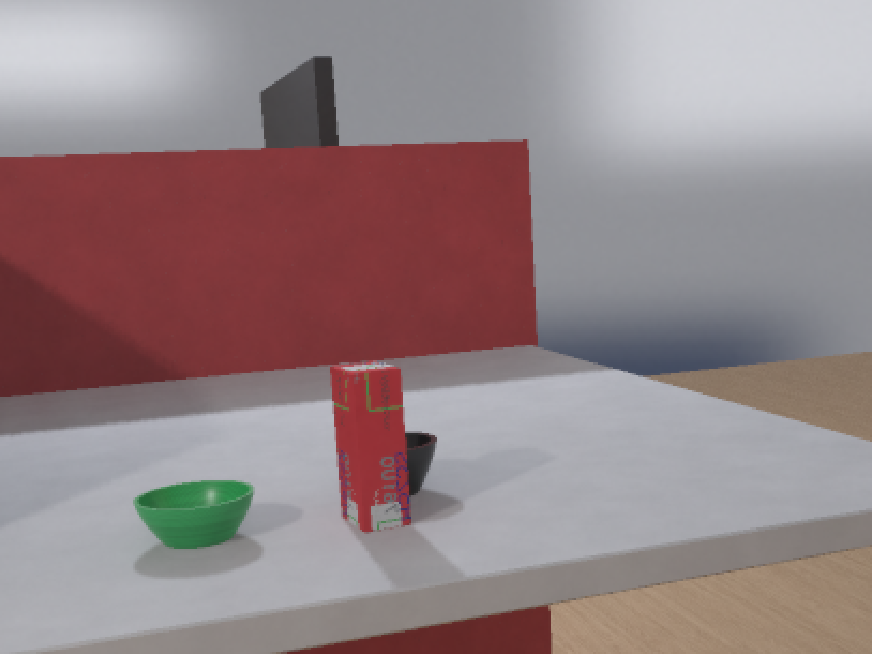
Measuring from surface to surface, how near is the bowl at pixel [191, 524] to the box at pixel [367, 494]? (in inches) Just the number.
2.6

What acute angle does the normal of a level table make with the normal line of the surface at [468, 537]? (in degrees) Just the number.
0

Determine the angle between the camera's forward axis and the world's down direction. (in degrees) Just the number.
84

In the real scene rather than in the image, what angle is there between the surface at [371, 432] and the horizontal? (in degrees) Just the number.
90

